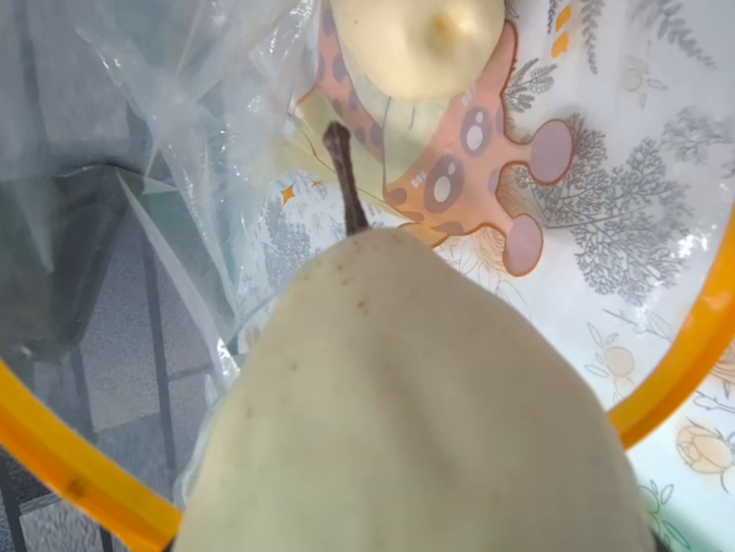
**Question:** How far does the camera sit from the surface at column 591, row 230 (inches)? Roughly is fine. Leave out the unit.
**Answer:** 8

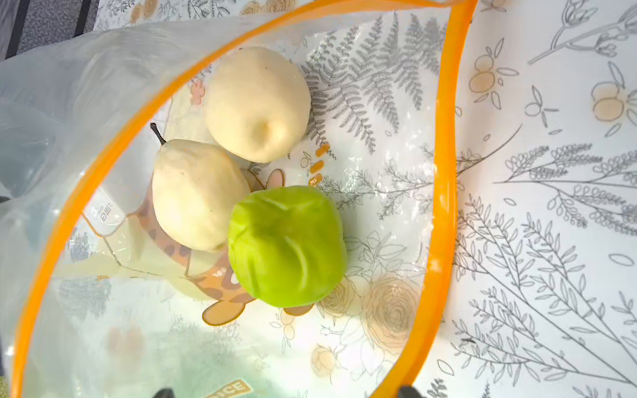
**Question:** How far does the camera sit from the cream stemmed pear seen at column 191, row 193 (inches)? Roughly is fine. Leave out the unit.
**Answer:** 10

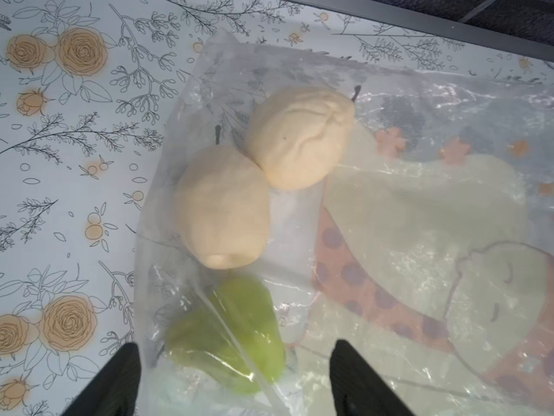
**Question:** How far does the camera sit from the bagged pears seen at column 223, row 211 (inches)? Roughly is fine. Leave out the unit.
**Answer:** 7

